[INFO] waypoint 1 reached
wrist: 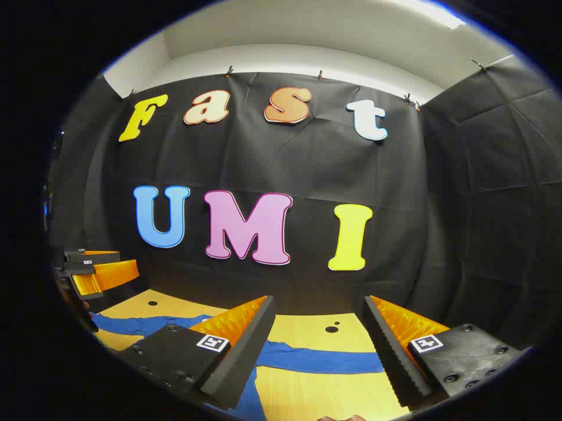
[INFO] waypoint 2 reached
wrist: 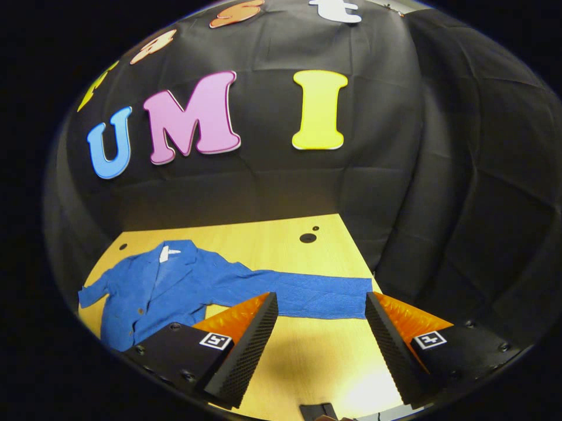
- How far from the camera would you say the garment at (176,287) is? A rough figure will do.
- 42 cm.
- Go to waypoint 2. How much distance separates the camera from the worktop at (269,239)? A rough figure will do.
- 63 cm.
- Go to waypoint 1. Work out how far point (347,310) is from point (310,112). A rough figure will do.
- 107 cm.
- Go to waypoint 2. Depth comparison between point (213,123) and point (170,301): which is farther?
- Point (213,123).
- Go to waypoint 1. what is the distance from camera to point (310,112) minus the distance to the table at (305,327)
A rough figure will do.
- 10 cm.
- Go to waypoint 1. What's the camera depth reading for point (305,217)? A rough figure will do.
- 72 cm.
